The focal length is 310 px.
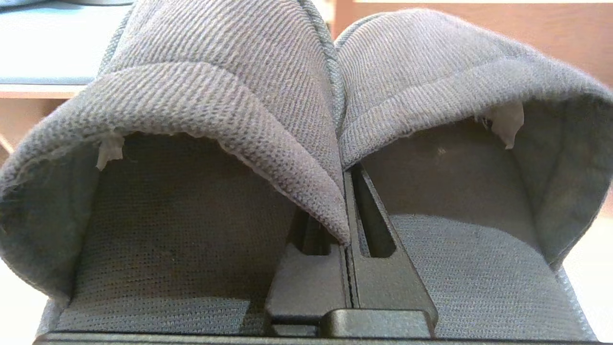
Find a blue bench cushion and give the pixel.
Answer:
(53, 43)

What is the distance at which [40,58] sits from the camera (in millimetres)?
670

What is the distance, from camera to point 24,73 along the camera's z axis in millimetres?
665

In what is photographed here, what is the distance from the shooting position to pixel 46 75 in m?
0.67
